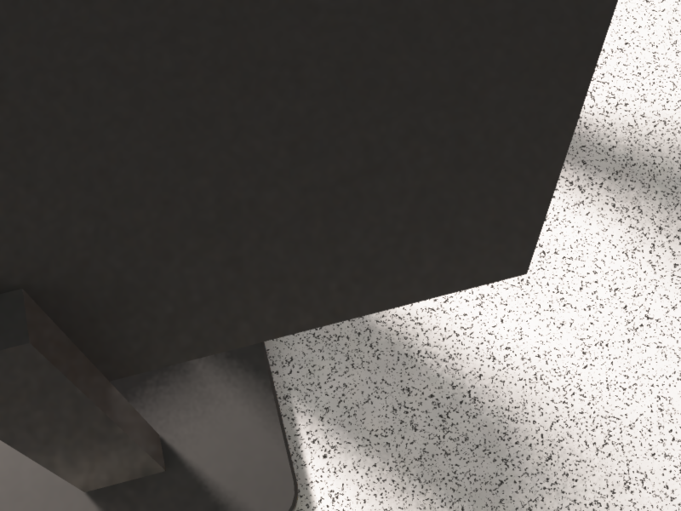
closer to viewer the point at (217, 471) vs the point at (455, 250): the point at (455, 250)
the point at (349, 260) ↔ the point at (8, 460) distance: 32.0 cm
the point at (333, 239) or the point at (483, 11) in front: the point at (483, 11)
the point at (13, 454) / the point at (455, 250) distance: 34.9 cm
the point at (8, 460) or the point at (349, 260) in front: the point at (349, 260)
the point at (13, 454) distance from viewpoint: 66.6 cm
